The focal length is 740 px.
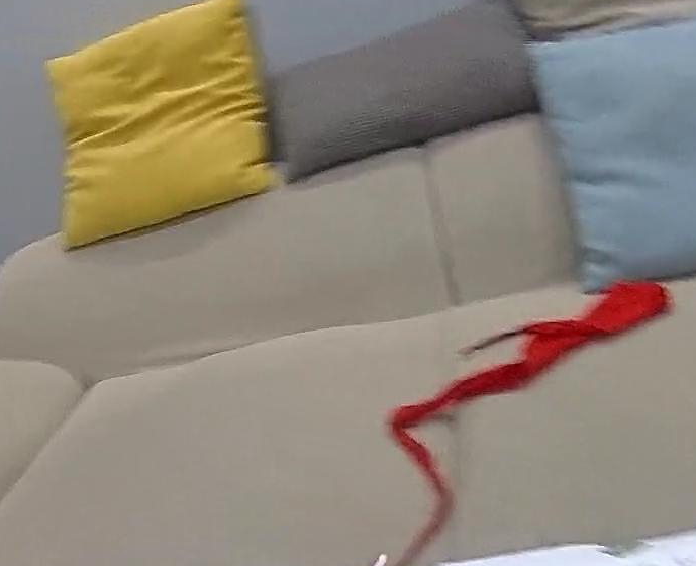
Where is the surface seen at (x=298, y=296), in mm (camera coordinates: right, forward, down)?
(-87, 1343, 23)

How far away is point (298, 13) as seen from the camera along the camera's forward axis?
1.421m

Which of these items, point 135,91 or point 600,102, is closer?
point 600,102

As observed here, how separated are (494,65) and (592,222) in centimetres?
35.2

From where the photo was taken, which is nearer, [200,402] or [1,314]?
[200,402]

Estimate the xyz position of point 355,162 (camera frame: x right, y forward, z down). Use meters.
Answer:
(0.012, 1.355, -0.218)

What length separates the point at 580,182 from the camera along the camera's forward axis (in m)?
1.145

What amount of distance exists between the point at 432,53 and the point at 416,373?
0.615 m

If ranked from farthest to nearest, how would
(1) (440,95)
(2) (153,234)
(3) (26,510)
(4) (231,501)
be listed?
(2) (153,234) → (1) (440,95) → (3) (26,510) → (4) (231,501)

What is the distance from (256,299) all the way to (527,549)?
800 millimetres

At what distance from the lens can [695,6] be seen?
1.185 metres

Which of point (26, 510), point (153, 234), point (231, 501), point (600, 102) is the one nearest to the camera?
point (231, 501)

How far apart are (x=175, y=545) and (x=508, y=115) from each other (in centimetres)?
89.7

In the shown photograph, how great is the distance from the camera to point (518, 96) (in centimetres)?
127.4

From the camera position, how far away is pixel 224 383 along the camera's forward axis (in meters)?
1.202

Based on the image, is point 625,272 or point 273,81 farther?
point 273,81

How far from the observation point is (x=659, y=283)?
1.054 meters

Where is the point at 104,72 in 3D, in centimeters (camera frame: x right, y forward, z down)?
(-48.5, 143.8, -43.7)

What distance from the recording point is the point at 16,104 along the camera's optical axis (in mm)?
1559

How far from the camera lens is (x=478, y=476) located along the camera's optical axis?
2.580 feet

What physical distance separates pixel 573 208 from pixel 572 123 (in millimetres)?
140

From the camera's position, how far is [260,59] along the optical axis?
146.2 cm

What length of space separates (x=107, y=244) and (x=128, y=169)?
158 mm
